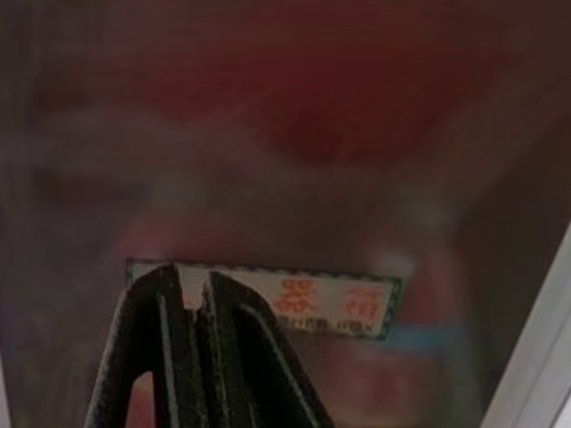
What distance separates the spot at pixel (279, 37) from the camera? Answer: Around 0.768 metres.
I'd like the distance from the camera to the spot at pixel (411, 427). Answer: 1.075 metres from the camera.
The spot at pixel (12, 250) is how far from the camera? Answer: About 0.900 metres.
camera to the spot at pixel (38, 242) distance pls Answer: About 0.893 metres.
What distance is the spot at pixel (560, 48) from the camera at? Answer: It's 0.787 metres away.
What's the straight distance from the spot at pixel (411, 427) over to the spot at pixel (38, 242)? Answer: Best guess: 0.481 metres.
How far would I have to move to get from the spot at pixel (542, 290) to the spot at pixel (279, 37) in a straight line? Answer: About 0.377 metres.
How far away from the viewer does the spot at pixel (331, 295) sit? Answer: 0.945 metres, roughly.
